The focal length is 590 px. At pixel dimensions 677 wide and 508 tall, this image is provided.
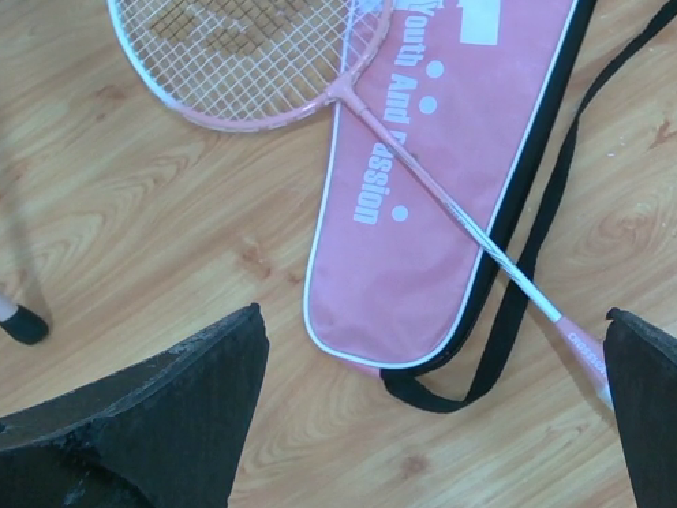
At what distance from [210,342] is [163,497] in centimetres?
3.0

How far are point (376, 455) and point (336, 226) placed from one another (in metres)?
0.143

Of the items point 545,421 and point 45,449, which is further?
point 545,421

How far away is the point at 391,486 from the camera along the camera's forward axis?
0.351 metres

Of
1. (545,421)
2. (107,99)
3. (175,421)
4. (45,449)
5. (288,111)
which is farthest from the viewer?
(107,99)

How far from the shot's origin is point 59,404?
95mm

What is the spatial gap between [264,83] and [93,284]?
18.2cm

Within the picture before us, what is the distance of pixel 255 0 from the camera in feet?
1.443

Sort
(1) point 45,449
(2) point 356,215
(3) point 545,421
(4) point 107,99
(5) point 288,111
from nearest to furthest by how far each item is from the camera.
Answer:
(1) point 45,449 < (3) point 545,421 < (2) point 356,215 < (5) point 288,111 < (4) point 107,99

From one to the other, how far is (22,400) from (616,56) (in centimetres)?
45.8

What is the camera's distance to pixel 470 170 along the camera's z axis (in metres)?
0.370

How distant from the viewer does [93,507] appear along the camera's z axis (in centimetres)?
8.1

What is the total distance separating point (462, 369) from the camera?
13.92 inches

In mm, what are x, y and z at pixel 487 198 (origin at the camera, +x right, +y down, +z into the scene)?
(94, -35, 362)

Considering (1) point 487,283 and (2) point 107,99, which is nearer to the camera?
(1) point 487,283

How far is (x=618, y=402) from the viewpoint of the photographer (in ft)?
0.419

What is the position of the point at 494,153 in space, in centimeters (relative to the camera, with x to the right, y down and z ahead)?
(10.0, -6.4, 36.8)

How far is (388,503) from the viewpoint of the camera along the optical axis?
349mm

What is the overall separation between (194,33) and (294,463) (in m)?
0.309

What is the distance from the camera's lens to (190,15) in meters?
0.456

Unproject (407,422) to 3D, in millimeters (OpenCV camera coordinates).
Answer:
(43, 102, 357)

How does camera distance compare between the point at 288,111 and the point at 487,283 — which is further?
the point at 288,111
